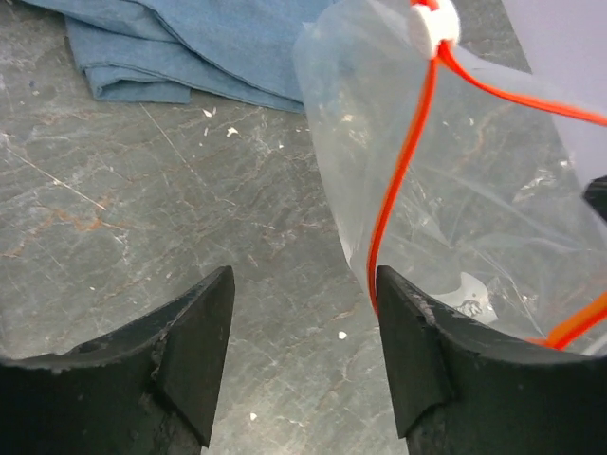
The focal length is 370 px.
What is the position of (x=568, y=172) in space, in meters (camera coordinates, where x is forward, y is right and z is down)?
(0.539, 0.382, -0.081)

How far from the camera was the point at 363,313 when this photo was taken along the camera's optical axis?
0.337 metres

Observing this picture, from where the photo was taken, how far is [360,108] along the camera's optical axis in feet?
1.278

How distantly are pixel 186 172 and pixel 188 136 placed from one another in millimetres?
33

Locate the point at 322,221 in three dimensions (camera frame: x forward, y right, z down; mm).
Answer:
(342, 13, -5)

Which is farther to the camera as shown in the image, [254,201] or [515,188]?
[515,188]

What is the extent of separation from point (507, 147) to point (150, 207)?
448 millimetres

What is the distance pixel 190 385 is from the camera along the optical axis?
0.313 feet

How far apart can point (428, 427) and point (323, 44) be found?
369 mm

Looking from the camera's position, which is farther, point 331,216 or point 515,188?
point 515,188

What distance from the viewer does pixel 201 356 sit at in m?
0.106

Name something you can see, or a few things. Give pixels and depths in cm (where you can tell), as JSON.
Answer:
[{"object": "white slider", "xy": [432, 27]}, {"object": "clear bag", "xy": [474, 190]}, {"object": "red-orange zipper strip", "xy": [403, 171], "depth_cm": 39.6}]

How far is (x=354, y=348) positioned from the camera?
325 mm

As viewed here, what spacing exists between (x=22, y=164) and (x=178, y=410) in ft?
0.814

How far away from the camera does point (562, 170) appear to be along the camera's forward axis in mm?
534

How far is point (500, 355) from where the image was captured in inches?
2.51

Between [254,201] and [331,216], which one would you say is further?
[331,216]

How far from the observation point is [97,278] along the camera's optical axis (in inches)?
10.00
